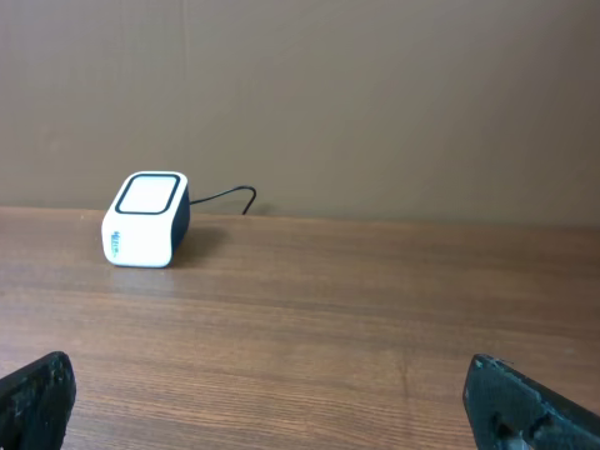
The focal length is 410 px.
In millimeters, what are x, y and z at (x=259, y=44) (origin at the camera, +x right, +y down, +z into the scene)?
(-57, -251, 557)

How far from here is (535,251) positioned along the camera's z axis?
1.820ft

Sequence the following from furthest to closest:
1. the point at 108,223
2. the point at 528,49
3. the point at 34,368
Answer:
the point at 528,49 > the point at 108,223 > the point at 34,368

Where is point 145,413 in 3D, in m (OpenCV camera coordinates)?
(-0.119, 0.145, 0.303)

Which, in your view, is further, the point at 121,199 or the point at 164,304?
the point at 121,199

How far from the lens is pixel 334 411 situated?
12.30 inches

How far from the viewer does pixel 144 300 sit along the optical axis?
17.09 inches

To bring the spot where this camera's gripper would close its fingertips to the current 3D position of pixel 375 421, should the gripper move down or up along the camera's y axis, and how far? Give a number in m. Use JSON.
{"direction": "down", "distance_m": 0.112}

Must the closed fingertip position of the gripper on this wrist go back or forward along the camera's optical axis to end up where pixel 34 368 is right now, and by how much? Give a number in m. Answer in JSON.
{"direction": "back", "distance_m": 0.017}

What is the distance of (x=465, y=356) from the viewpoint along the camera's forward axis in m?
0.372

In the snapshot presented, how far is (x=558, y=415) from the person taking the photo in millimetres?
69

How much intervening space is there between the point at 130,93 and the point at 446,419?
579mm

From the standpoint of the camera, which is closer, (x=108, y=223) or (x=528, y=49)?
(x=108, y=223)

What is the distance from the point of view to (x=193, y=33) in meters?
0.556

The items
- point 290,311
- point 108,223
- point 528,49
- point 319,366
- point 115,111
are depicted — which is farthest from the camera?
point 115,111

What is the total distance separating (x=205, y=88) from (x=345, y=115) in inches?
8.21

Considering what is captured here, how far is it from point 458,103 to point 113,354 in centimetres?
52.8

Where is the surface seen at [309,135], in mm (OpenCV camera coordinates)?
(13, -133, 606)

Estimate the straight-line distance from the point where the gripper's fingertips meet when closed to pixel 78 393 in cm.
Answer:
30.2

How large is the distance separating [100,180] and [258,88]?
31.0 cm

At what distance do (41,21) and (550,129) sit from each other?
740 millimetres

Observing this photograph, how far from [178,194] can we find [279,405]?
0.306 m

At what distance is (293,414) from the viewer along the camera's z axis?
1.016 ft

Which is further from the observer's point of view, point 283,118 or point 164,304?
point 283,118

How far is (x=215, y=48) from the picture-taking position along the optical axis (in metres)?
0.562

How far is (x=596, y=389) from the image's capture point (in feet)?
1.127

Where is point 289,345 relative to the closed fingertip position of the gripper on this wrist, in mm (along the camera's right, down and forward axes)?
(-3, 77, 283)
